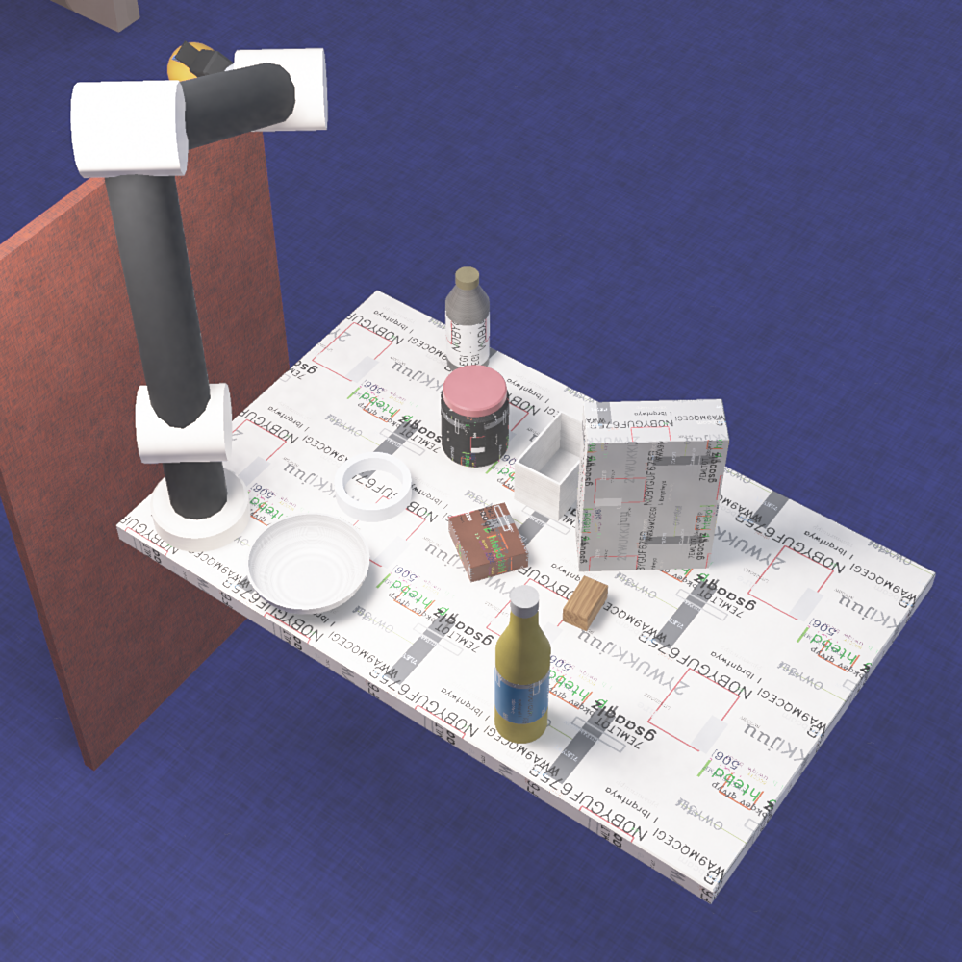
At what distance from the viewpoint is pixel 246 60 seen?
6.523 feet

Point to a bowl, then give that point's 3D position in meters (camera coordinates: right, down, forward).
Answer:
[308,563], at (-0.208, 0.099, 2.126)

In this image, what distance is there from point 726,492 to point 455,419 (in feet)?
1.16

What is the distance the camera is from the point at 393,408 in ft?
7.55

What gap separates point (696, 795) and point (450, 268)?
1.85 m

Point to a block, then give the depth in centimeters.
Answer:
(585, 603), 205.8 centimeters

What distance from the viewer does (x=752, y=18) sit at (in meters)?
4.15

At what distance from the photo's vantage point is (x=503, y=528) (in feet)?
6.99

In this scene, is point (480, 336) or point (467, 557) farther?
point (480, 336)

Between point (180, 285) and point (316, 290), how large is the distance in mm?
1686

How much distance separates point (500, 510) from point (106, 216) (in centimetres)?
61.5

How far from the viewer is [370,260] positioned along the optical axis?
11.796ft

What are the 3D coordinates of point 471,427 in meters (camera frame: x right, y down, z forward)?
(-0.011, -0.066, 2.170)

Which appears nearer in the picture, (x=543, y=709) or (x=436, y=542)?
(x=543, y=709)

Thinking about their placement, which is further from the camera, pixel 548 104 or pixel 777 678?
pixel 548 104

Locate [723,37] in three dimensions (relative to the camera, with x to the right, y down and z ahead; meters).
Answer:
(0.565, -1.031, 4.102)

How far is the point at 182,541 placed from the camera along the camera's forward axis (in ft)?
6.97

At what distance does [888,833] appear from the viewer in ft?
8.95

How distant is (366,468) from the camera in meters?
2.23
